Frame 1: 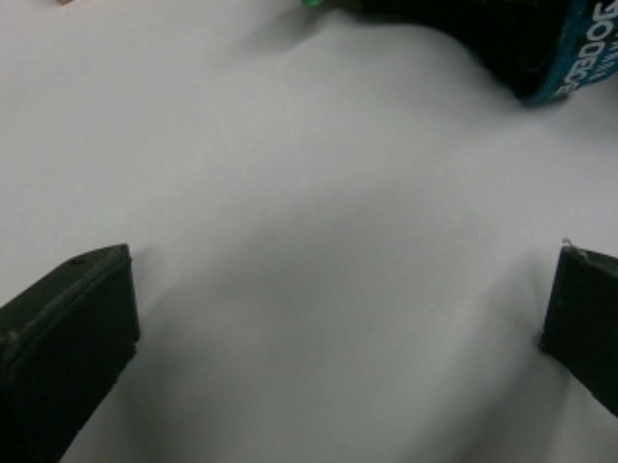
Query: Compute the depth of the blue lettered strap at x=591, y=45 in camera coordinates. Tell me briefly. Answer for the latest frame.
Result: About 0.11 metres.
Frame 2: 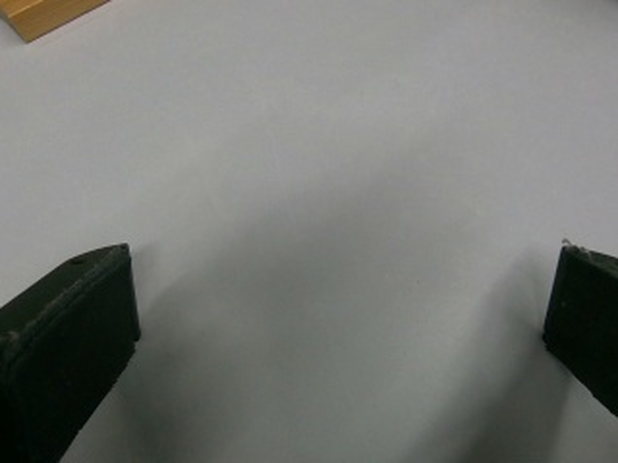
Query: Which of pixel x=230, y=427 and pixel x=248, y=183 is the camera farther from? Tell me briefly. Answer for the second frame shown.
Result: My answer is pixel x=248, y=183.
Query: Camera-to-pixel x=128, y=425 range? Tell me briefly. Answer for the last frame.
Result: About 0.08 metres.
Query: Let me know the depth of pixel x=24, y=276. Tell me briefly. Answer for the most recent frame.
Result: It's about 0.09 metres away.
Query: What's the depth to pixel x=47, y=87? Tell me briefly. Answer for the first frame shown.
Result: The camera is 0.13 metres from pixel x=47, y=87.
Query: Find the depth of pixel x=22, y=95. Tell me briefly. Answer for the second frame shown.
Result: 0.13 metres, roughly.
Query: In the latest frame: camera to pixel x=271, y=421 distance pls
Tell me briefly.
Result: About 0.10 metres.
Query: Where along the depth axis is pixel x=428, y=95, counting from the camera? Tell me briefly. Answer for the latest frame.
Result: Its depth is about 0.14 metres.
